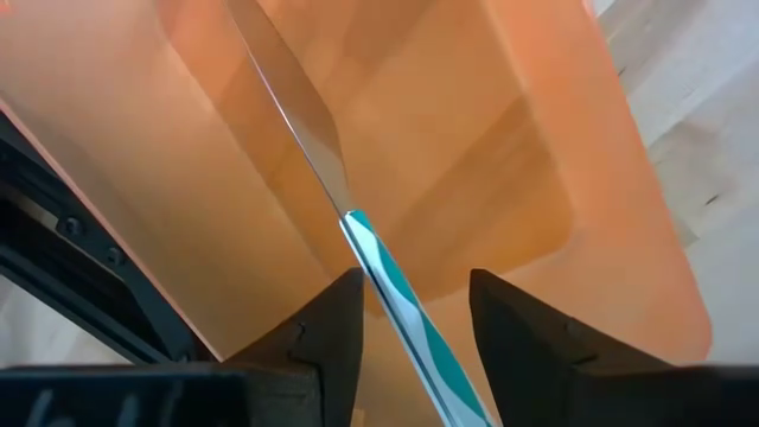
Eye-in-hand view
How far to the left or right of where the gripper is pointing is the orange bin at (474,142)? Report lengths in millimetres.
25 millimetres to the right
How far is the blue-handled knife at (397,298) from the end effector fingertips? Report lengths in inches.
0.3 inches
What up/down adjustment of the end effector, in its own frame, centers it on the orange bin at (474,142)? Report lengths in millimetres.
32 millimetres up
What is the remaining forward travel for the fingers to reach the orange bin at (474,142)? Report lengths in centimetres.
5.4 centimetres
